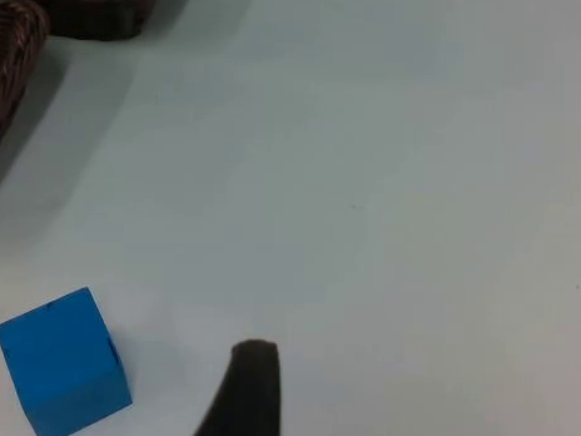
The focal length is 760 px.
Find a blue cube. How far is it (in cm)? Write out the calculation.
Pixel: (61, 357)
Edges: (38, 308), (89, 423)
Span in the image = sqrt((89 - 38)**2 + (423 - 308)**2) = 126 px
Physical span ~ 6.5 cm
Distance = focal length * physical span / span in the image = 760 * 6.5 / 126 = 39.2 cm
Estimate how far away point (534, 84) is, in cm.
55.8
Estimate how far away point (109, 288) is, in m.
0.45
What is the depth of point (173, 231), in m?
0.48
